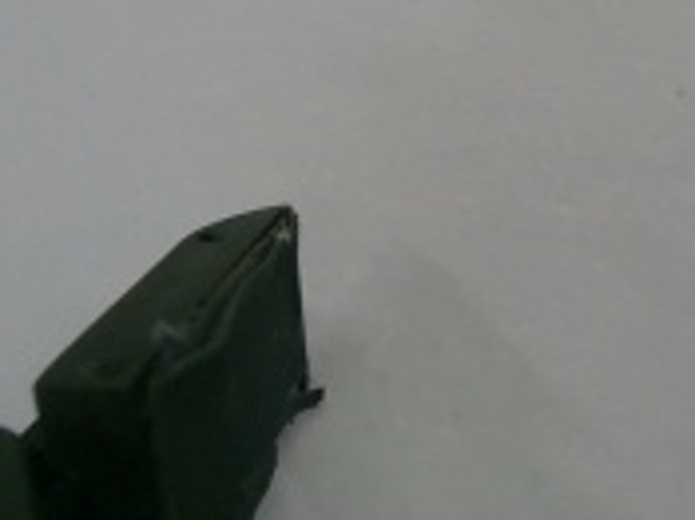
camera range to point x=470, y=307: 109 mm.
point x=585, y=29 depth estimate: 125 mm.
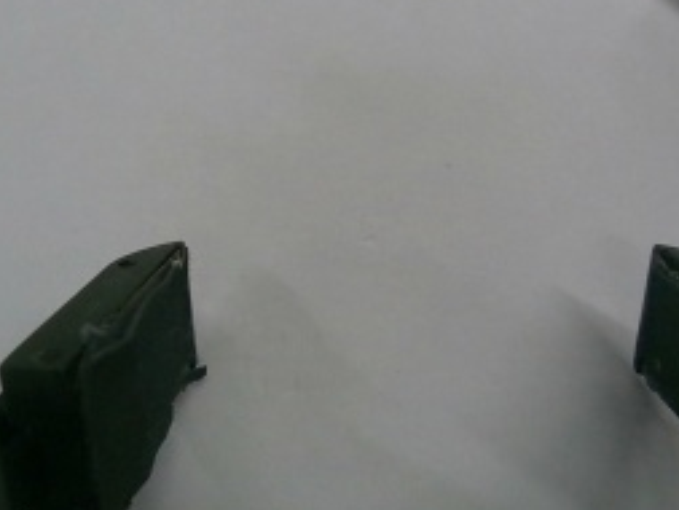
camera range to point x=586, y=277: 112 mm.
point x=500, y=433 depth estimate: 98 mm.
